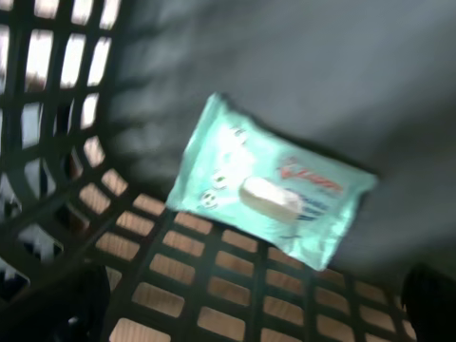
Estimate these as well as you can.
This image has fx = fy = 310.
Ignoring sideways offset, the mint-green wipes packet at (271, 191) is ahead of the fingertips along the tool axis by 11 centimetres.
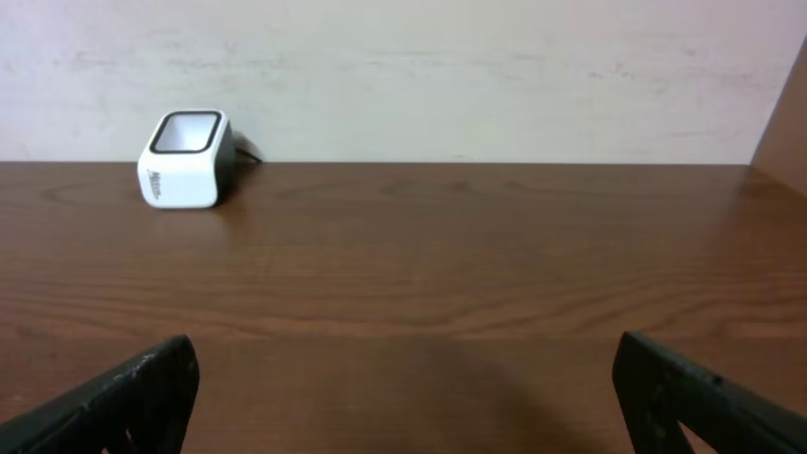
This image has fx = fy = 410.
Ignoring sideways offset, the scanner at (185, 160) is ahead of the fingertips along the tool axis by 37 centimetres.
